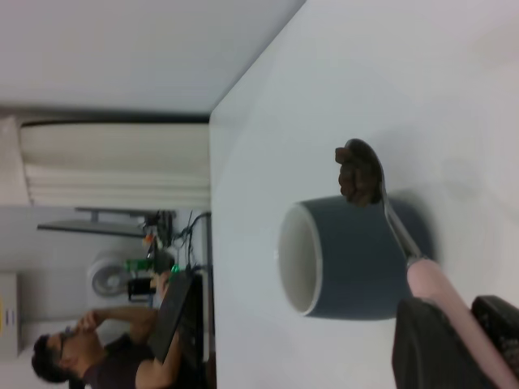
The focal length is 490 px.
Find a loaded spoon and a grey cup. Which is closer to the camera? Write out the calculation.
Loaded spoon: at (362, 171), depth ≈ 19.4 cm
Grey cup: at (340, 256), depth ≈ 30.5 cm
Comparison: 19.4 < 30.5
Answer: loaded spoon
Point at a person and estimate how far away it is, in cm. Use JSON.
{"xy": [85, 360], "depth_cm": 203.1}
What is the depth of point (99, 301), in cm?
259.5
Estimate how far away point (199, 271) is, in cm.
139.9
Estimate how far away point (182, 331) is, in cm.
149.4
